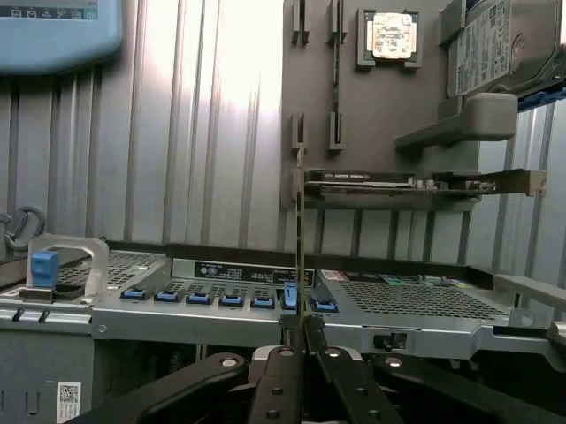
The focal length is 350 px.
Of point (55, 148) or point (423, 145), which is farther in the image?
point (55, 148)

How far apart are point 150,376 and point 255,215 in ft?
0.598

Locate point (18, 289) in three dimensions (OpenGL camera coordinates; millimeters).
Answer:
(-164, -46, -215)

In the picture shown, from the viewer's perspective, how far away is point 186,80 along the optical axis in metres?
0.352

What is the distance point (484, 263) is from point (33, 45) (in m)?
0.494

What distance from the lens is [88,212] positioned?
35.4 cm

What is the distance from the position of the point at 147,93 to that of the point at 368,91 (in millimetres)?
224

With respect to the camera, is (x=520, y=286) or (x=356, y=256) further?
(x=356, y=256)

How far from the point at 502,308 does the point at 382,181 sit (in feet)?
0.437

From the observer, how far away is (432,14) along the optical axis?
13.90 inches

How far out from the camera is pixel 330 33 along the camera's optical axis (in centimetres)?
33.7

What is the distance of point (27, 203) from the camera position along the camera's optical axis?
0.349m

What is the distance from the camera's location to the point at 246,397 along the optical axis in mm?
94

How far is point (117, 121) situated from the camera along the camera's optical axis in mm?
350

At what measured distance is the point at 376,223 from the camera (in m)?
0.371

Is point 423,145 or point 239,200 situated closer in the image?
point 423,145

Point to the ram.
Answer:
[301,238]

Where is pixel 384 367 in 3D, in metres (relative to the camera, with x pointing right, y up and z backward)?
(0.029, -0.042, -0.097)
